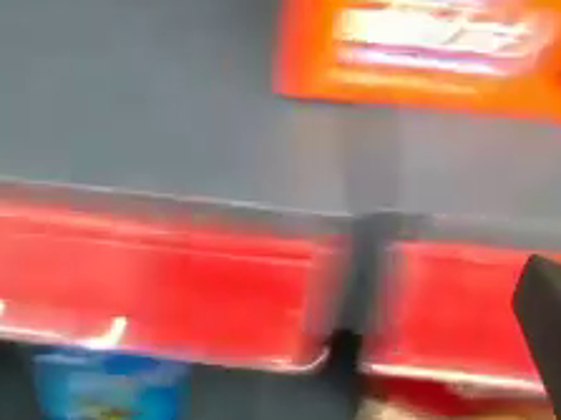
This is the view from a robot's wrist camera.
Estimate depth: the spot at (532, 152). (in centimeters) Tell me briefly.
26 centimetres, roughly.
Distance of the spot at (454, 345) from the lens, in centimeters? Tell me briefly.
24 centimetres or so.
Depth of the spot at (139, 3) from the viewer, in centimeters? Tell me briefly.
Approximately 29 centimetres.
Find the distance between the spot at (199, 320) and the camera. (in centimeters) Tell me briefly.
24 centimetres, roughly.
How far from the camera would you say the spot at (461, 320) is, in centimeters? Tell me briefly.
I'd say 24 centimetres.
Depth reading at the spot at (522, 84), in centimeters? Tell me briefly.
It's 26 centimetres away.
